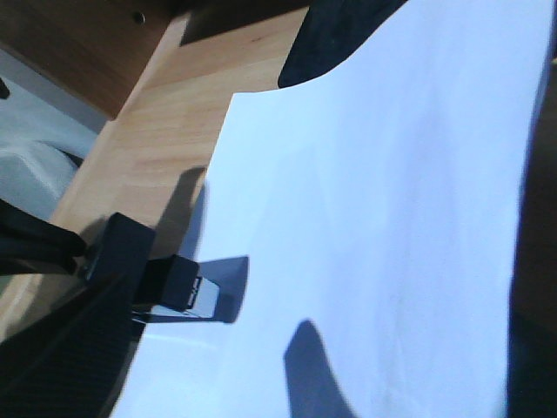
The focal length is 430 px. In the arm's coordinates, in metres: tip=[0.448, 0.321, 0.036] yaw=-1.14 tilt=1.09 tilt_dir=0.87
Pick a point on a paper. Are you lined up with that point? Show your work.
Paper: at (364, 183)
Where the gripper would land if lowered straight down: (392, 348)
Offset right in the image ≈ -0.004 m
Offset up in the image ≈ 0.081 m
Image right, in the arm's axes = (cos(yaw), sin(yaw)) = (cos(-1.14), sin(-1.14)) = (0.418, -0.909)
Image up, in the arm's axes = (-sin(yaw), cos(yaw)) = (0.909, 0.418)
Move = offset right × image right + offset up × image up = -0.004 × (0.418, -0.909) + 0.081 × (0.909, 0.418) = (0.072, 0.037) m
Goal = tip + move = (0.448, 0.321) + (0.072, 0.037) = (0.520, 0.358) m
Distance to move = √(0.072² + 0.037²) = 0.081 m
Lined up (within 0.02 m)? 0.081 ≥ 0.02, so no
